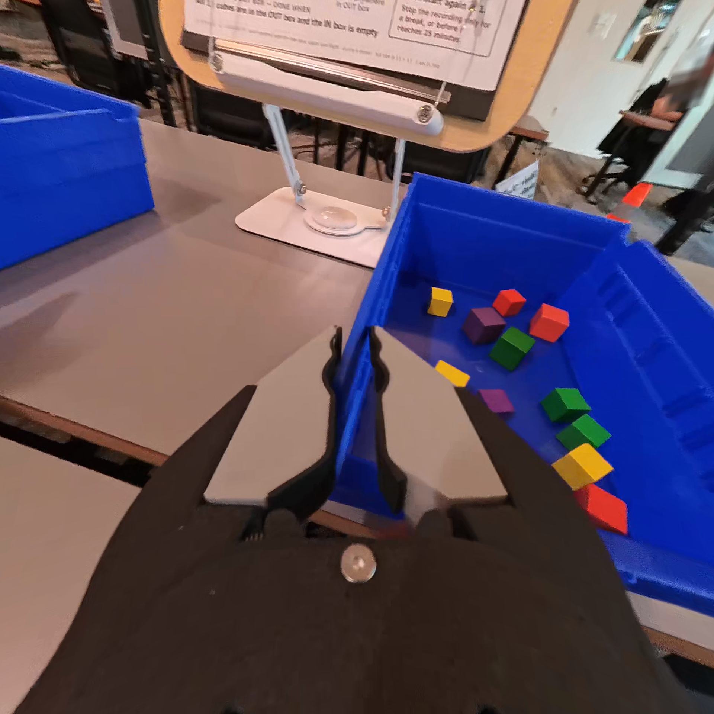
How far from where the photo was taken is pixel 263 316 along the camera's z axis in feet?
0.903

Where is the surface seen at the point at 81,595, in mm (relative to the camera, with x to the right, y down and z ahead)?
(-124, 108, 135)

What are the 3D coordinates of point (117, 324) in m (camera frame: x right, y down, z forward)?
(-0.195, -0.027, 0.244)

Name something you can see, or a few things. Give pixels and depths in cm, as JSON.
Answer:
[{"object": "white stand", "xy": [309, 228], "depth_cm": 39.8}, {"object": "blue box", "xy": [637, 347], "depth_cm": 22.4}]

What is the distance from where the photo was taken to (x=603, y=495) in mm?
180

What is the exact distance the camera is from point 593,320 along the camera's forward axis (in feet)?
0.898

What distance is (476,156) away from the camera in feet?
5.257

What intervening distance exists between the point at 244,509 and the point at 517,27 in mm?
355

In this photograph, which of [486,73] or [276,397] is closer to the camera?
[276,397]

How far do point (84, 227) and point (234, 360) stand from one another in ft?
0.769

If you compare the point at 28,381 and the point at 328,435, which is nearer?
the point at 328,435

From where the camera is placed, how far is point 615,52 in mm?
4472

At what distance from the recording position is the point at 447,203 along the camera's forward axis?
0.298 metres

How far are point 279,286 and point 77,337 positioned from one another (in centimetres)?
16.6

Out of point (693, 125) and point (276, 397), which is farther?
point (693, 125)

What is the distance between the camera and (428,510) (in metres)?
0.066

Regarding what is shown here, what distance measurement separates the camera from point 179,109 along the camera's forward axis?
10.523ft

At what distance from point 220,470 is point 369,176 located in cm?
330.5
